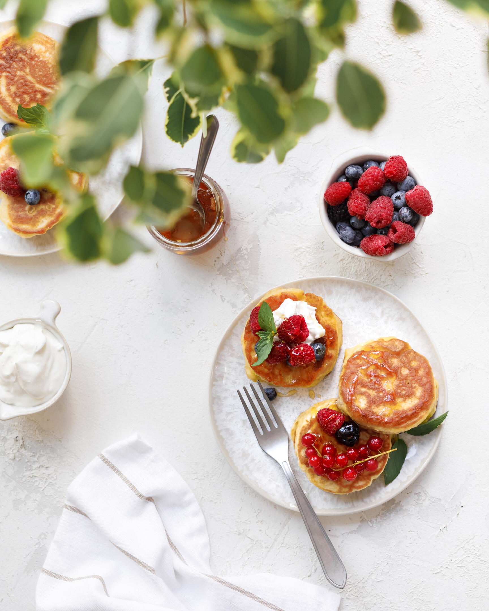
**Question:** Determine the length of the silver fork. Use cm. Tell me briefly.
**Answer:** I'd say 19.6cm.

**Question:** Check whether the glass jar measures more than 10cm from side to side.
**Answer:** no

**Question:** What's the grasp width for the golden brown pancake at (x=387, y=386), in cm? Tell me briefly.
**Answer:** About 8.6cm.

**Question:** Is the white bowl of berries at (x=373, y=204) more than 20cm wide, edge to edge?
**Answer:** no

**Question:** is the white ceramic plate at (x=357, y=328) over 11cm wide
**Answer:** yes

**Question:** Could you estimate how far the metal spoon is from the camera, in cm? Tell me briefly.
**Answer:** 62.8cm or so.

